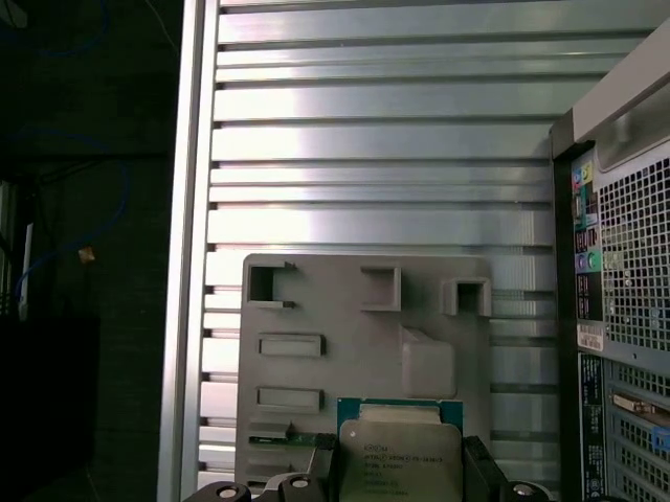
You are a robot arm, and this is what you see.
**What is the depth value of the grey tray seen at <314, 314>?**
367 millimeters

**What's the as-the-crow-flies distance from the grey tray seen at <314, 314> to the cpu seen at <401, 459>?**
251 millimeters

**Is the distance from the camera to the point at <170, 133> greater than the distance to the point at <214, 360>?**
yep

**What's the distance from my viewpoint to the cpu seen at <401, 459>?**
120 millimeters

**Under 260 millimeters from the camera, the point at <241, 46>?**
nope

**distance the point at <241, 46> and the point at <214, 360>**
305 millimeters

